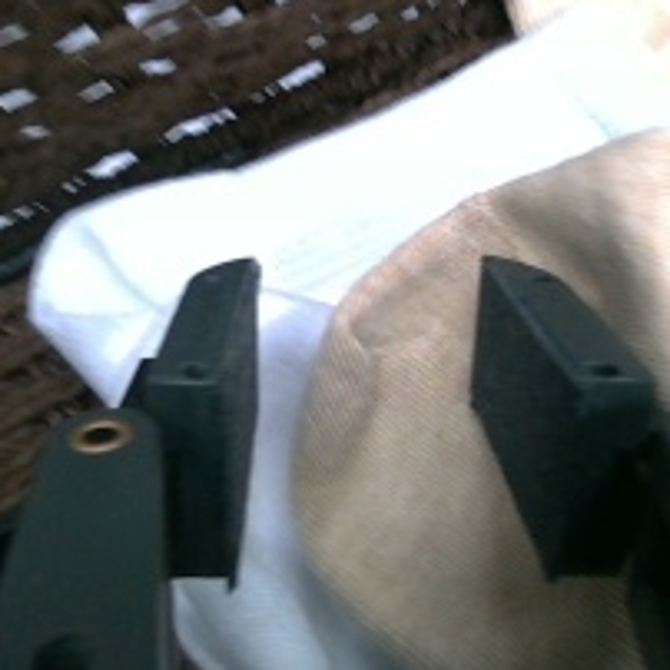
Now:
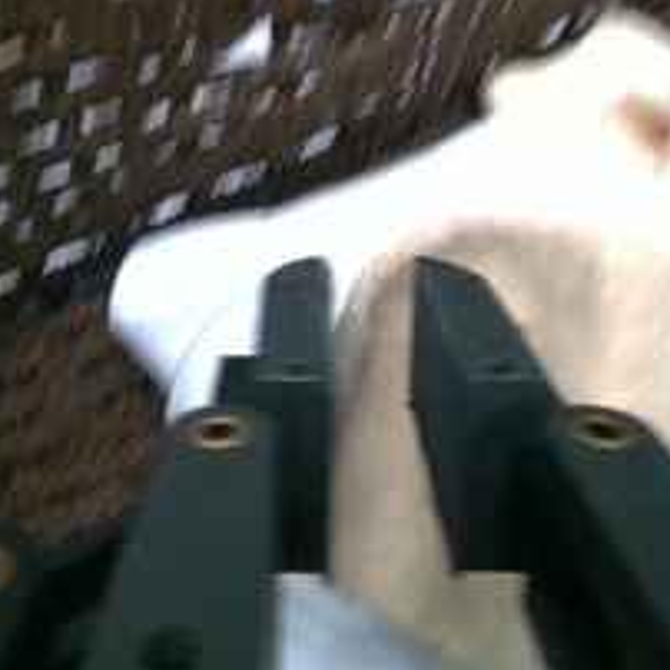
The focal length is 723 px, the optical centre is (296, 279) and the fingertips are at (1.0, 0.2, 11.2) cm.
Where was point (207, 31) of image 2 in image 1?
out of view
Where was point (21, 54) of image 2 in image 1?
out of view
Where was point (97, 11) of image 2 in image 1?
out of view
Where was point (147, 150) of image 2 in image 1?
[69, 95]
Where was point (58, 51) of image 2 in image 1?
out of view
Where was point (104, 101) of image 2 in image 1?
out of view
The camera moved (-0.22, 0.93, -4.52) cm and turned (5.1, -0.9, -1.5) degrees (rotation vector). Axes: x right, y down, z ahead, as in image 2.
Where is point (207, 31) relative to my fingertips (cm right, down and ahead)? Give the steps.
Match in image 1: out of view, so can't triangulate
Depth by eye ~ 16.8 cm
Right of the camera = (x - centre x) * depth / focal length = (207 - 296) * 16.8 / 723 = -2.1 cm
Down from the camera = (y - centre y) * depth / focal length = (31 - 279) * 16.8 / 723 = -5.8 cm
Offset = (right, down, depth) - fingertips = (-2.1, -5.8, 16.8) - (1.0, 0.2, 11.2) = (-3.1, -6.0, 5.6) cm
Between the fingers? no
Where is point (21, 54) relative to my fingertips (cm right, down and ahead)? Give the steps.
Match in image 1: out of view, so can't triangulate
Depth by eye ~ 14.8 cm
Right of the camera = (x - centre x) * depth / focal length = (21 - 296) * 14.8 / 723 = -5.6 cm
Down from the camera = (y - centre y) * depth / focal length = (54 - 279) * 14.8 / 723 = -4.6 cm
Offset = (right, down, depth) - fingertips = (-5.6, -4.6, 14.8) - (1.0, 0.2, 11.2) = (-6.6, -4.8, 3.6) cm
Between the fingers? no
